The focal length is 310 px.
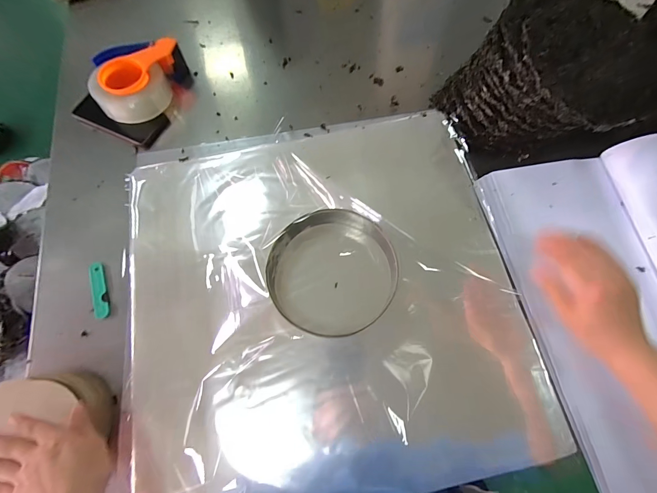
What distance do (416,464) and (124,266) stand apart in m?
0.501

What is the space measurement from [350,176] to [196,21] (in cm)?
52.0

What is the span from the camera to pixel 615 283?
321 mm

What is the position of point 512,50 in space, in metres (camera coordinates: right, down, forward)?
(0.237, -0.254, 0.400)

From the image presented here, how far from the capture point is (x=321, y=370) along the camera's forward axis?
0.431 m

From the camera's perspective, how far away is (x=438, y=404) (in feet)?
1.380

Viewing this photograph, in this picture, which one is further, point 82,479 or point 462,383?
point 462,383

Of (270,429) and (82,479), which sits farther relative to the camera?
(270,429)

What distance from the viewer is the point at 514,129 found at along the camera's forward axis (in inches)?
18.68

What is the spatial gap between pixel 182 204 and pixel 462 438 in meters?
0.540

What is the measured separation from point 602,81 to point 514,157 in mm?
154

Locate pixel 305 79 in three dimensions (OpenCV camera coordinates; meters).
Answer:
(-0.047, -0.333, 0.618)

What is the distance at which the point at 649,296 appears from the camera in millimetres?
467

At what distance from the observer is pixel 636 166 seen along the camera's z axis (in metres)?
0.489

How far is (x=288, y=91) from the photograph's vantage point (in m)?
0.609

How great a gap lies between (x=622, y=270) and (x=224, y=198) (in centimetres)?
52.6

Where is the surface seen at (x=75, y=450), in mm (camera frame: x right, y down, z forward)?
(-267, 215, 327)

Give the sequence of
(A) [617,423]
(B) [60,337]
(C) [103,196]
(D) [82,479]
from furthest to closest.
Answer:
(C) [103,196], (B) [60,337], (A) [617,423], (D) [82,479]

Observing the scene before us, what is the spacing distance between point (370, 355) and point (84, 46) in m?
0.796

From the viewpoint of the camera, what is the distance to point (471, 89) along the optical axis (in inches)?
19.12

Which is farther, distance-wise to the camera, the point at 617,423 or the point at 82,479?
the point at 617,423

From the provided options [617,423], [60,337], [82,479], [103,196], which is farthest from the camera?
[103,196]

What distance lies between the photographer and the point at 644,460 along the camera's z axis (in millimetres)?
380
